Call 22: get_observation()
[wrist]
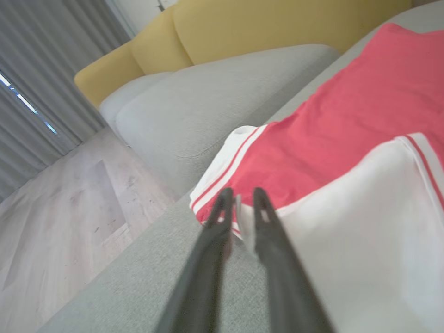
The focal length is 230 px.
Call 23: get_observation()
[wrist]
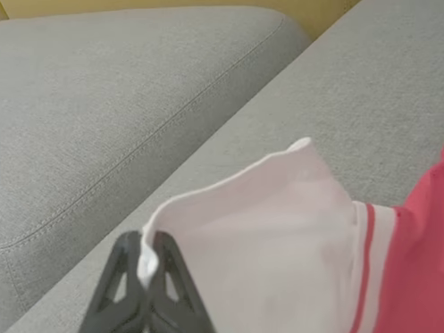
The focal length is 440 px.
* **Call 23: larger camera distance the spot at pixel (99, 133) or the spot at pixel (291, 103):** spot at pixel (99, 133)
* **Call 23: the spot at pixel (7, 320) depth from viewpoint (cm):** 38
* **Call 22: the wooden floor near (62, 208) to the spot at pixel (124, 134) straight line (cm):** 92
